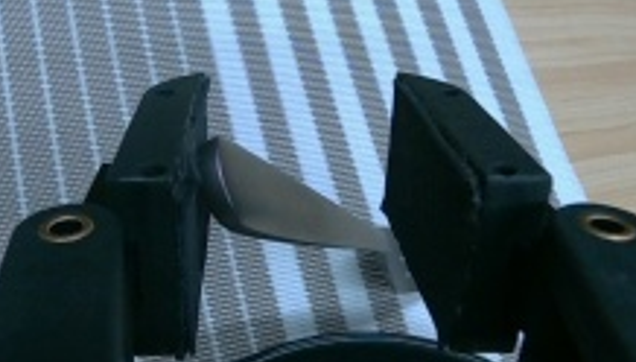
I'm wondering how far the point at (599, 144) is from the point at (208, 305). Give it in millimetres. 198
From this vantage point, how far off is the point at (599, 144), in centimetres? 30.2
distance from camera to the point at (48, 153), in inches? 8.1
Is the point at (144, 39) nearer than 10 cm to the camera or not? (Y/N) N.
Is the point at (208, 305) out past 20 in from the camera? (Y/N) N.
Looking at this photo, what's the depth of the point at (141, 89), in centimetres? 22.5
